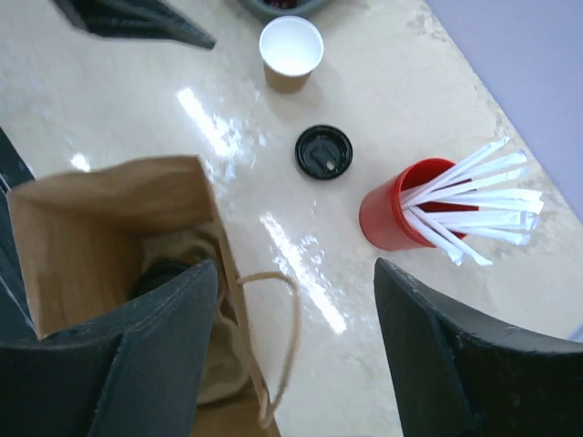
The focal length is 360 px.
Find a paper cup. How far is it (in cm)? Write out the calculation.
Location: (290, 41)
Opposite edges: (262, 59), (322, 47)
Apparent size = sqrt((322 - 262)**2 + (59 - 47)**2) = 61 px
Actual size ~ 8.8 cm
Depth = focal length * actual size / apparent size = 360 * 8.8 / 61 = 51.9 cm
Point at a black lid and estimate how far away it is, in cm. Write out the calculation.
Location: (322, 147)
Opposite edges: (303, 132), (343, 172)
Apparent size = sqrt((343 - 303)**2 + (172 - 132)**2) = 57 px
Actual size ~ 8.7 cm
Depth = focal length * actual size / apparent size = 360 * 8.7 / 57 = 54.9 cm
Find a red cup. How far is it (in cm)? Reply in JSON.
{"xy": [385, 227], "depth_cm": 47.6}
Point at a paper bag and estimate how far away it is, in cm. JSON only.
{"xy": [82, 225], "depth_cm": 30.3}
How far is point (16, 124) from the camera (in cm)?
51.9
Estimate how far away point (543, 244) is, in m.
0.606
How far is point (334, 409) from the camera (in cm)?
52.9
